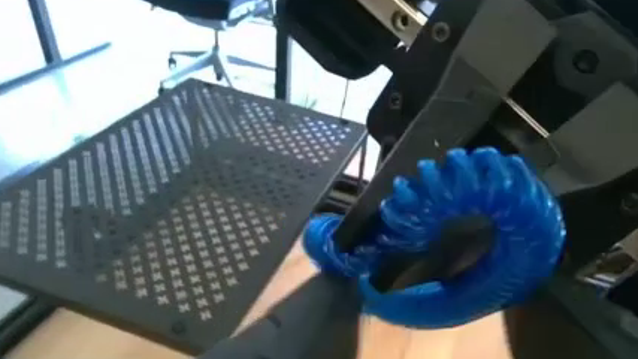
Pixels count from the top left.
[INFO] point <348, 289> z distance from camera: 9 centimetres.
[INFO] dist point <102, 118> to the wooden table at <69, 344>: 222 centimetres.
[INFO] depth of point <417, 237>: 8 centimetres.
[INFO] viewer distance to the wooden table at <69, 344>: 48 centimetres.
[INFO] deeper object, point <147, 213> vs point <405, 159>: Point <147, 213>.
